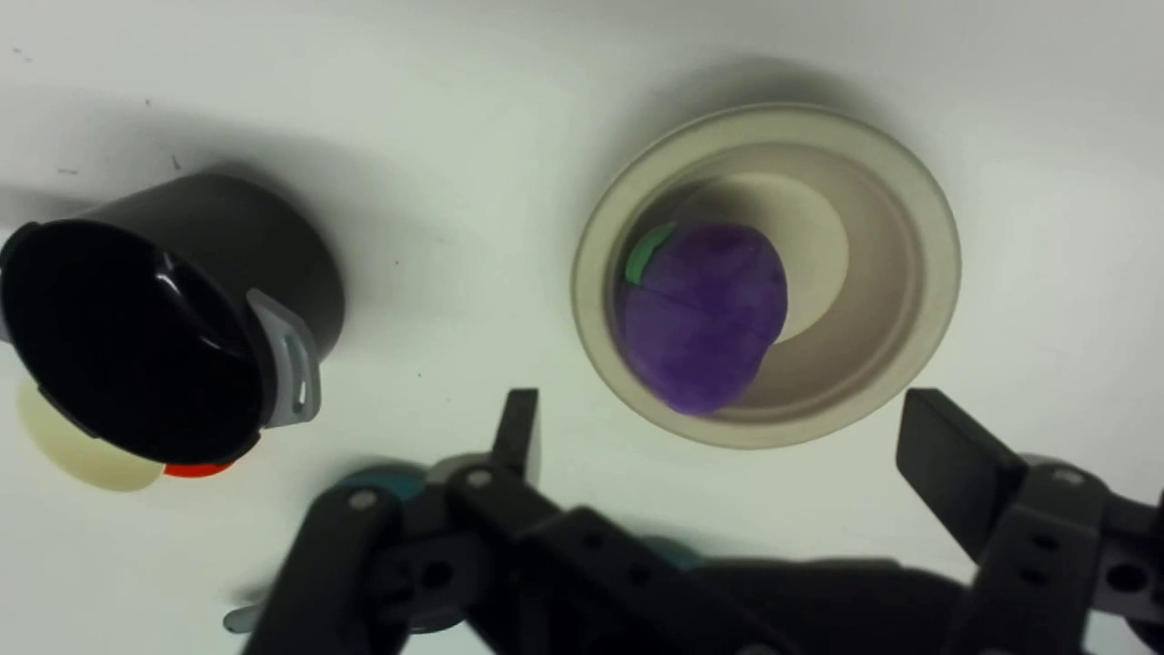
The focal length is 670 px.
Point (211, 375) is 3.5 cm above the table.
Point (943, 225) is 4.2 cm above the table.
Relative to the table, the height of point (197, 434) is 7.5 cm.
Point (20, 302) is 6.5 cm above the table.
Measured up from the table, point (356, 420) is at 0.0 cm.
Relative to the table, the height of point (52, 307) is 5.4 cm.
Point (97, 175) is 0.0 cm above the table.
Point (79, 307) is 4.3 cm above the table.
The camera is 29.6 cm above the table.
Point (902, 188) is 4.1 cm above the table.
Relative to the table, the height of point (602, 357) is 3.4 cm.
